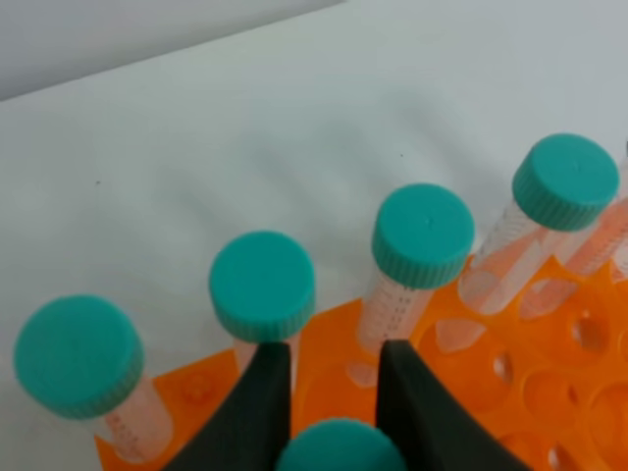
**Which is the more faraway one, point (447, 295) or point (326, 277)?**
It's point (326, 277).

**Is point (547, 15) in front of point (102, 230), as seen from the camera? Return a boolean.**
false

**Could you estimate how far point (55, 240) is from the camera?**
It's about 23.9 cm away.

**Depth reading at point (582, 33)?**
I'd say 34.2 cm.

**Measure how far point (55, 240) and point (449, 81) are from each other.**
My estimate is 20.4 cm.

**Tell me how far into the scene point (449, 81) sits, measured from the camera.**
Maybe 31.1 cm.

